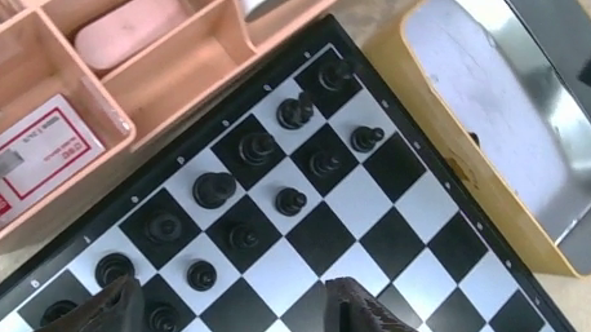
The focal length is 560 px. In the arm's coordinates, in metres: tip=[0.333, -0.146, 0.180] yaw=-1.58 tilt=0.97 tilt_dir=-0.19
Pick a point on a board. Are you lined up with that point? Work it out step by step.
Board: pixel (231, 246)
Spot straight below the gripper: (179, 275)
Gap right in the image ≈ 0.027 m
Gap up in the image ≈ 0.015 m
Image right, in the arm's axes = (cos(yaw), sin(yaw)) = (cos(-1.58), sin(-1.58)) = (-0.009, -1.000)
Image up, in the arm's axes = (-sin(yaw), cos(yaw)) = (1.000, -0.009)
Move = gap right × image right + gap up × image up = 0.027 × (-0.009, -1.000) + 0.015 × (1.000, -0.009) = (0.015, -0.027) m
Goal = tip + move = (0.333, -0.146) + (0.015, -0.027) = (0.348, -0.173) m
Distance to move = √(0.015² + (-0.027)²) = 0.031 m
Lined up (within 0.02 m)? 0.031 ≥ 0.02, so no
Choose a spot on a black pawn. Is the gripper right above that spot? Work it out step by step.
Black pawn: pixel (368, 136)
Spot straight below the gripper: (179, 275)
Gap right in the image ≈ 0.099 m
Gap up in the image ≈ 0.076 m
Image right, in the arm's axes = (cos(yaw), sin(yaw)) = (cos(-1.58), sin(-1.58)) = (-0.009, -1.000)
Image up, in the arm's axes = (-sin(yaw), cos(yaw)) = (1.000, -0.009)
Move = gap right × image right + gap up × image up = 0.099 × (-0.009, -1.000) + 0.076 × (1.000, -0.009) = (0.075, -0.100) m
Goal = tip + move = (0.333, -0.146) + (0.075, -0.100) = (0.408, -0.246) m
Distance to move = √(0.075² + (-0.100)²) = 0.125 m
Lined up (within 0.02 m)? 0.125 ≥ 0.02, so no
